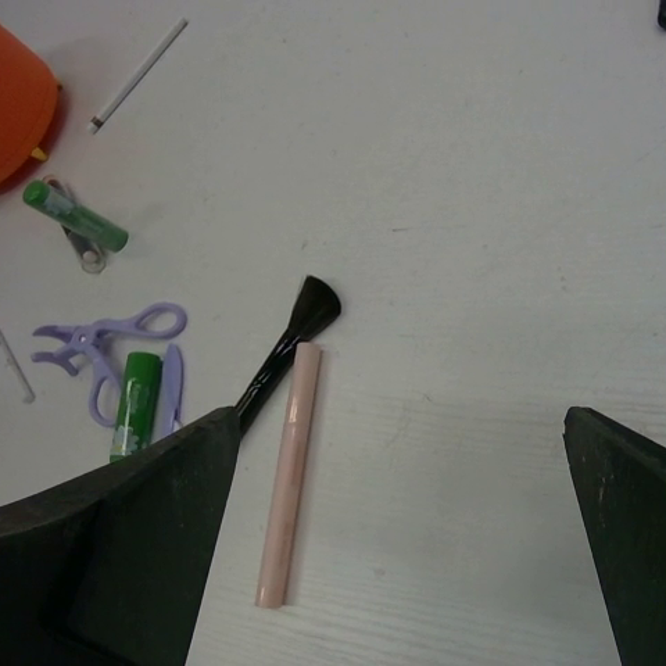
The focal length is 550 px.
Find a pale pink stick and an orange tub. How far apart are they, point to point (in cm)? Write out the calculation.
Pale pink stick: pixel (294, 437), depth: about 27.4 cm
Orange tub: pixel (4, 86), depth: about 43.8 cm
Gap across the image: about 37.0 cm
Depth gap = 43.8 - 27.4 = 16.4 cm
Total distance = sqrt(gap across the image^2 + depth gap^2) = sqrt(37.0^2 + 16.4^2) = 40.5 cm
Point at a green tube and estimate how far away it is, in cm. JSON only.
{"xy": [39, 194], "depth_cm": 34.2}
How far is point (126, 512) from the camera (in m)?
0.091
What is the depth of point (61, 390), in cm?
37.0
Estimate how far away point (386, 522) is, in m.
0.249
